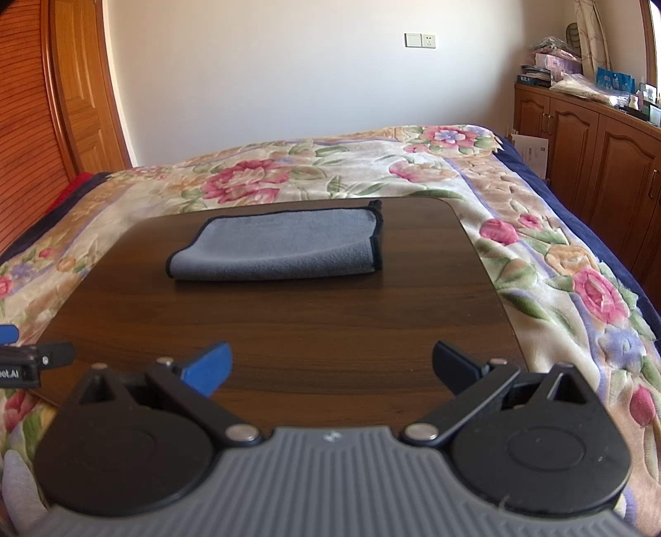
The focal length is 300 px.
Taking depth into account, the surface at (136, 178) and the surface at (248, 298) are 86.6 centimeters apart.
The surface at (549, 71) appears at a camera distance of 100.2 centimeters.
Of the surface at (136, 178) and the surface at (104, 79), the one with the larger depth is the surface at (104, 79).
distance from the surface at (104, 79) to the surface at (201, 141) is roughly 87.9 centimeters
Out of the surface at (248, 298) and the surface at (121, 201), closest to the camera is the surface at (248, 298).
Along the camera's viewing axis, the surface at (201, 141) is 167.0 centimeters out.
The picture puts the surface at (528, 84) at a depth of 118.0 centimeters.
